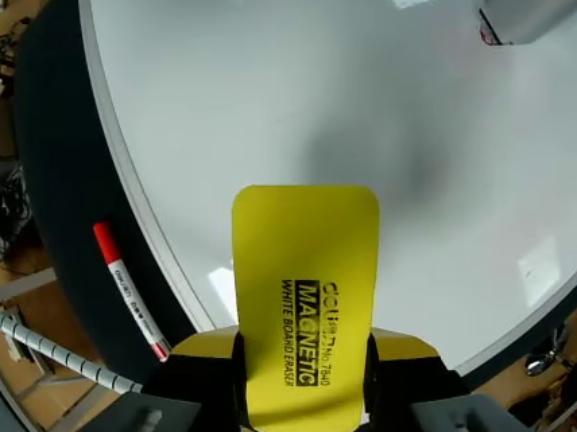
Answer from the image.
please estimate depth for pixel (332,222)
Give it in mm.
Approximately 85 millimetres.
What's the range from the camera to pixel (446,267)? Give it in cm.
I'd say 19.3 centimetres.
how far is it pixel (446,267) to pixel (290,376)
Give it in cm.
I get 16.1 centimetres.
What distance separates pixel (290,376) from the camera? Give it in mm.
Estimated at 90 millimetres.
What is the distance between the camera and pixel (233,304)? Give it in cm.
Pixel (233,304) sits about 21.0 centimetres away.
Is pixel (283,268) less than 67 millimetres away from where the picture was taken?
no
